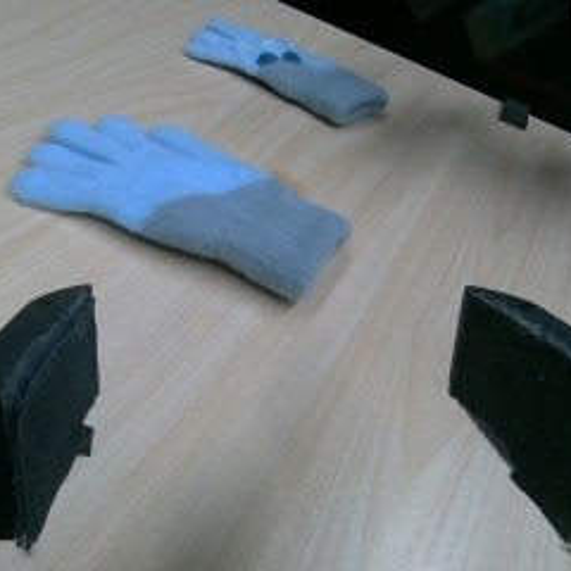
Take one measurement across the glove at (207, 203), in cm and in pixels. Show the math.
Actual size ≈ 13.2 cm
Edge pixels: (41, 144), (334, 249)
Size in the image = √((334 − 41)² + (249 − 144)²) = 311 px
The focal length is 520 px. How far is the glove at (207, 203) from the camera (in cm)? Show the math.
Depth = focal length × actual size ÷ size in the image = 520 × 13.2 ÷ 311 = 22.1 cm
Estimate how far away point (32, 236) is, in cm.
18.9
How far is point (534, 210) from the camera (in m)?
0.29
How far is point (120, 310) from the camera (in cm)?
17.5
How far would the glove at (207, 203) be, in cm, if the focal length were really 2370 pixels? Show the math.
Depth = focal length × actual size ÷ size in the image = 2370 × 13.2 ÷ 311 = 100.6 cm
